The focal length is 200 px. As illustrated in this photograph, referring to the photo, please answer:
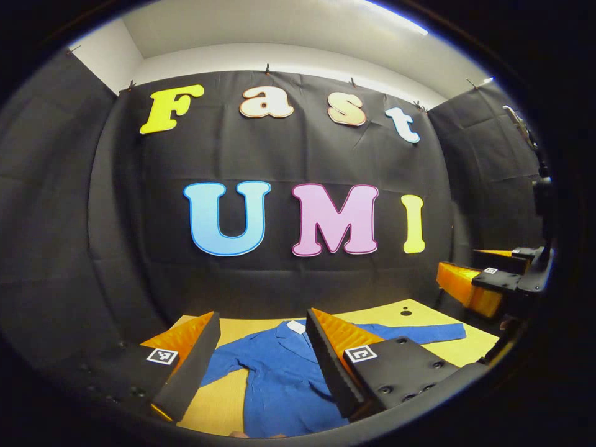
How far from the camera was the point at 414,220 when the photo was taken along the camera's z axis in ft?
2.834

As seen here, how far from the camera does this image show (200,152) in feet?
2.131

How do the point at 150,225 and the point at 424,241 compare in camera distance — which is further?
the point at 424,241

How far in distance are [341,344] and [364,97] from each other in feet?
3.921

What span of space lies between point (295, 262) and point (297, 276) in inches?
2.53

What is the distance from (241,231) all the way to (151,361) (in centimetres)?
66.3

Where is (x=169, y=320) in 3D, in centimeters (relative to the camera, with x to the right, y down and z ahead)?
(-54.0, 49.4, 63.8)

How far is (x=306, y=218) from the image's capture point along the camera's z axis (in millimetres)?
741

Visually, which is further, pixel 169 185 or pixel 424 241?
pixel 424 241

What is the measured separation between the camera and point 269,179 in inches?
28.21

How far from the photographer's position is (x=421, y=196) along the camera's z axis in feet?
2.897

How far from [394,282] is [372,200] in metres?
0.454

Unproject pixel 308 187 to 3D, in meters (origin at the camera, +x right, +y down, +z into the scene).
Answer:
(0.044, -0.156, 0.744)

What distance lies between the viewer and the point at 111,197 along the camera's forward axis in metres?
0.543

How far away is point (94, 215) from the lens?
1.607ft

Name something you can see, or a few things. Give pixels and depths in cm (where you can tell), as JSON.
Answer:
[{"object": "blue buttoned cloth shirt", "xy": [285, 378], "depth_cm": 37.6}, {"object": "yellow wooden table", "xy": [229, 403]}]

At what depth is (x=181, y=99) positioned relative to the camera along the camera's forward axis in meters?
0.612
